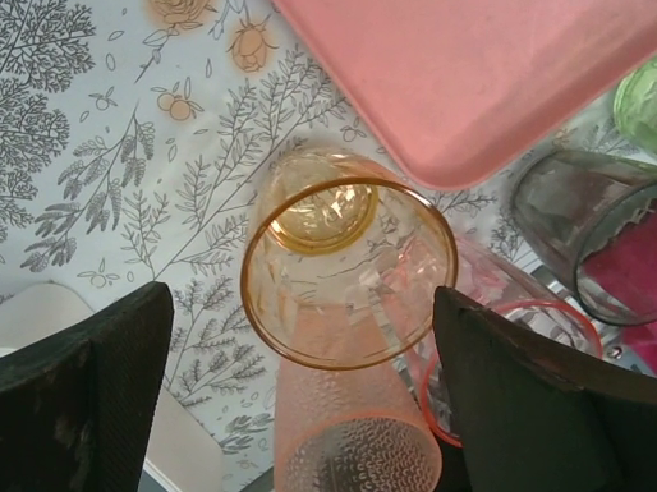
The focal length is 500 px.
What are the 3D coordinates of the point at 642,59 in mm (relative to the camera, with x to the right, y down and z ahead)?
(155, -93, 254)

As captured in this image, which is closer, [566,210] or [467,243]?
[566,210]

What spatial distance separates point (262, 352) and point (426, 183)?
0.467 ft

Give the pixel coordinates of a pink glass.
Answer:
(358, 468)

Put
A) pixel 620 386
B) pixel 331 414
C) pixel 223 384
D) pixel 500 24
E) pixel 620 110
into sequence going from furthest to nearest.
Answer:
1. pixel 223 384
2. pixel 620 110
3. pixel 500 24
4. pixel 331 414
5. pixel 620 386

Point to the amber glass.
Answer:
(345, 261)

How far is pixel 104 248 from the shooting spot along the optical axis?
26.3 centimetres

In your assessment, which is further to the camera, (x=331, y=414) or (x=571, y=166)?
(x=571, y=166)

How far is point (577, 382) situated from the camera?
7.9 cm

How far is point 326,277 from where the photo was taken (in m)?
0.284

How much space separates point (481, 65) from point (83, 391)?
23.2 cm

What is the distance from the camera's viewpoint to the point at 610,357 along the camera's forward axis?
0.357 m

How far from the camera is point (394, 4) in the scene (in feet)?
0.756

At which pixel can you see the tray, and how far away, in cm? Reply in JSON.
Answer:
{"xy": [468, 40], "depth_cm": 24.3}

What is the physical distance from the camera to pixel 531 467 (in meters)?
0.088

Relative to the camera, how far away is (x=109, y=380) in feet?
0.324

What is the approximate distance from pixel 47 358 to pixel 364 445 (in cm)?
17.1

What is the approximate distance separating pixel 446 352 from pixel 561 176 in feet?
0.499

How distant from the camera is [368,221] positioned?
0.892 ft

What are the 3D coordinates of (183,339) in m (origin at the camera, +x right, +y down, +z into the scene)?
(-0.087, 0.056, 0.296)
